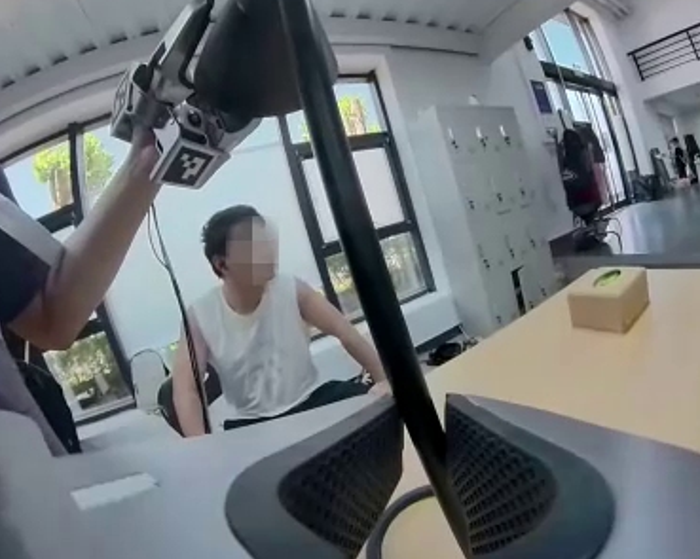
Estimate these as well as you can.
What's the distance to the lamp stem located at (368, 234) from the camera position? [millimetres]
91 millimetres
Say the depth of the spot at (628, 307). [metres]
0.372 metres
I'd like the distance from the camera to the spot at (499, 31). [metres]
1.955 metres
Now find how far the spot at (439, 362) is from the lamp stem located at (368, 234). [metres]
2.125 metres
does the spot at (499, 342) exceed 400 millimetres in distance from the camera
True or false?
true
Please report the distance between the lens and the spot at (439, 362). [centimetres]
201.8 centimetres
